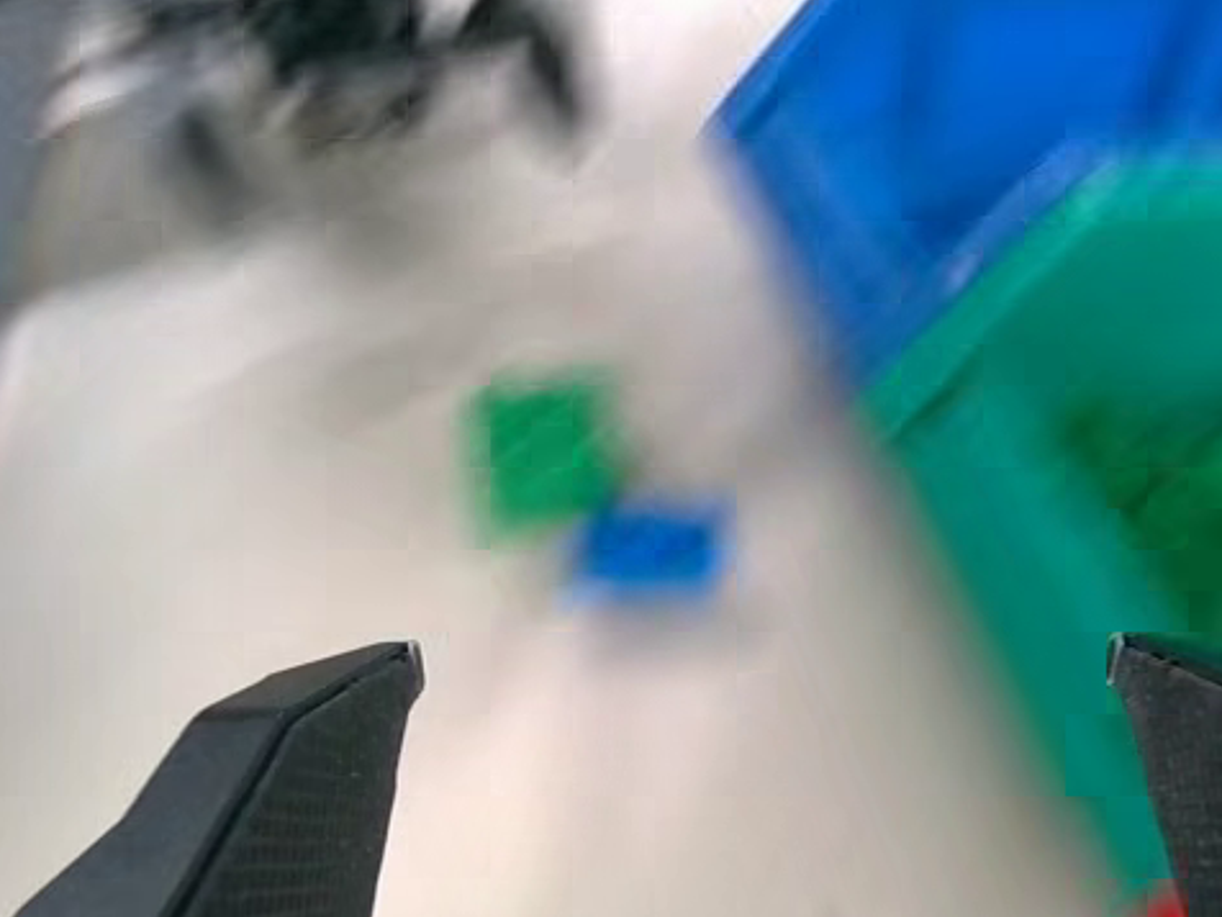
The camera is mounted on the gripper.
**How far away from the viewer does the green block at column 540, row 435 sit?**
The camera is 22.7 centimetres from the green block at column 540, row 435.

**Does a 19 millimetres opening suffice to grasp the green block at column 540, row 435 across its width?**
No.

